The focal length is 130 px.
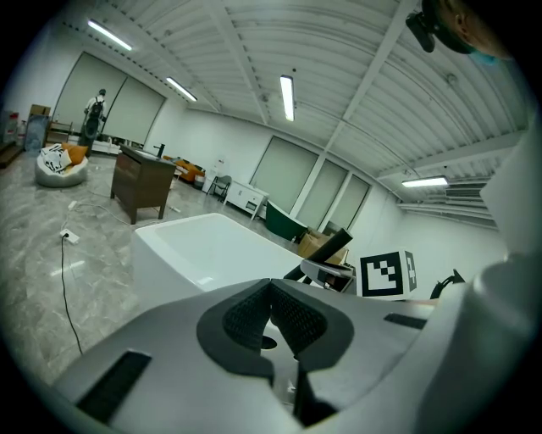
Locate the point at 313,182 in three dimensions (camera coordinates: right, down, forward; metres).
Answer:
(1.311, -1.041, 3.728)

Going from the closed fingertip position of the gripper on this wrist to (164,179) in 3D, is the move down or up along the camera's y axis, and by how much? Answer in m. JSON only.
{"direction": "up", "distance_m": 0.497}

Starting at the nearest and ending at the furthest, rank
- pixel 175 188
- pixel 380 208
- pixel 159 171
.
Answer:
1. pixel 159 171
2. pixel 175 188
3. pixel 380 208

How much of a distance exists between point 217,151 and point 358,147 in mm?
4356

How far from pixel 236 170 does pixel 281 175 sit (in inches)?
58.56

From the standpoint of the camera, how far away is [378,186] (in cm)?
328.1

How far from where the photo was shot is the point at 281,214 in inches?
124.24

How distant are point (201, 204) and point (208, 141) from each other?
284.4 cm

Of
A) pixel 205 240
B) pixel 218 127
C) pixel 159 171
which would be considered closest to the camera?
pixel 205 240

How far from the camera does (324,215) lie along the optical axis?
12.578 feet

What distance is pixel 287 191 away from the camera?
391.3 cm

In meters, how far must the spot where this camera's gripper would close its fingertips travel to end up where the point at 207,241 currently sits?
0.95

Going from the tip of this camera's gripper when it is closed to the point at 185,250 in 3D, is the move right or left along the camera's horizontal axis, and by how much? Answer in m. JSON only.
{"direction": "left", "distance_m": 0.538}

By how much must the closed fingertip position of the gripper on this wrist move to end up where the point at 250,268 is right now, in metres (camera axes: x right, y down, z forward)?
(-0.176, 0.369, 0.889)

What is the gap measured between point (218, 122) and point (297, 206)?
4.12 metres

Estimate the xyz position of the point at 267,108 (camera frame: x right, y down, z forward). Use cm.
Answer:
(-9.9, -298.0, 292.2)

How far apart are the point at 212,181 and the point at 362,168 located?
14.833ft

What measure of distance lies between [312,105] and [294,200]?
8.442 ft

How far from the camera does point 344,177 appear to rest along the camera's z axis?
3.58 m

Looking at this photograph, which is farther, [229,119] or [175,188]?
[229,119]

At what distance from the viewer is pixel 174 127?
3.96 m

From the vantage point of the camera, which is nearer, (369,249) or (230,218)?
(230,218)

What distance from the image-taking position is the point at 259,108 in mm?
2677

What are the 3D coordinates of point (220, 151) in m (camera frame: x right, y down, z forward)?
(-1.739, -2.273, 3.998)

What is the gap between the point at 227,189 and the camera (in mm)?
3819

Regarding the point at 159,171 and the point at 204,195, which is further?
the point at 204,195

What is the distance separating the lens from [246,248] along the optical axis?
1010 millimetres
